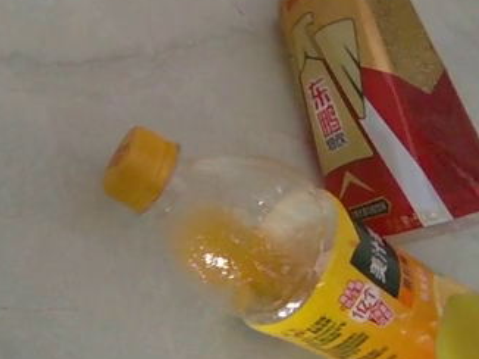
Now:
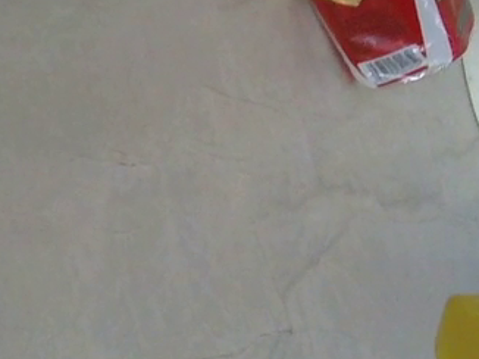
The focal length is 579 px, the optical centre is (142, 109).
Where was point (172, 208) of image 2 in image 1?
hidden
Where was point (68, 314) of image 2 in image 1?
[150, 321]
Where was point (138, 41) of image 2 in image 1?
[209, 95]
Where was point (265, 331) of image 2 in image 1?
out of view
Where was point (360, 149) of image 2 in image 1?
hidden
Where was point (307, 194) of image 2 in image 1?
hidden
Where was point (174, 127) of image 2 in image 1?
hidden
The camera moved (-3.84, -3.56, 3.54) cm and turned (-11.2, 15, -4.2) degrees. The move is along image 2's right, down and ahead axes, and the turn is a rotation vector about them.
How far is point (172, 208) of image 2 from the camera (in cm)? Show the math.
Match in image 1: hidden, so can't triangulate
Depth by eye ≈ 24.7 cm
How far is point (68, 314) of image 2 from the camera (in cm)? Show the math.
Match in image 1: (150, 321)
Lens distortion: small
Without the rotation = (150, 321) rotated by (11.2, -15, 4.2) degrees = (-13, 199)
Parallax in y = 199 - 314 = -115 px
Pixels from centre = 199 - 109 = 90 px
Depth = (focal length · move down - pixels from centre · move ahead) / parallax = (579 · (-3.56) - 90 · 3.54) / (-115) = (-2061.24 - 318.6) / (-115) = -2379.84 / (-115) = 20.7 cm
